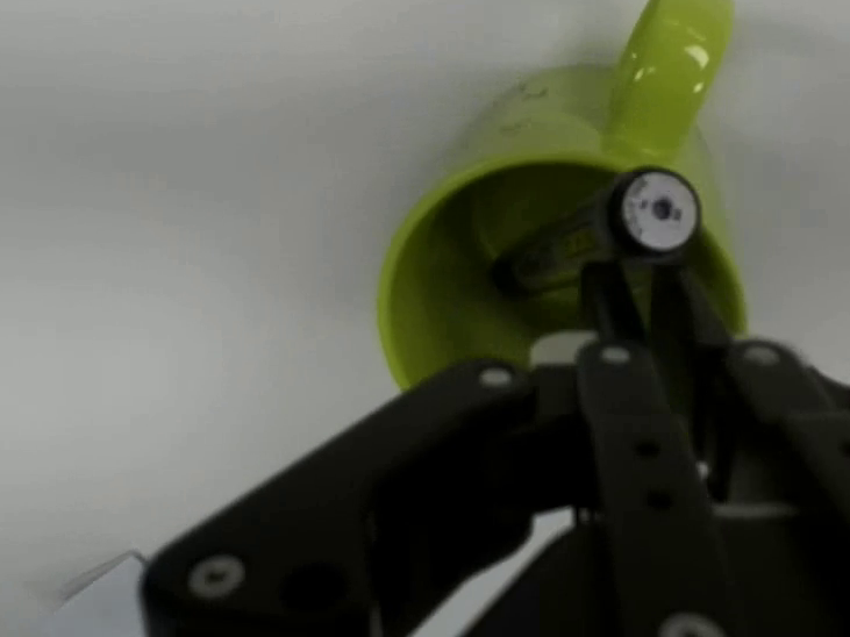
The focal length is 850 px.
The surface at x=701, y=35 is 2.7 in above the table.
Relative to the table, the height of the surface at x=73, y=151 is 0.0 in.
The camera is 10.6 in above the table.
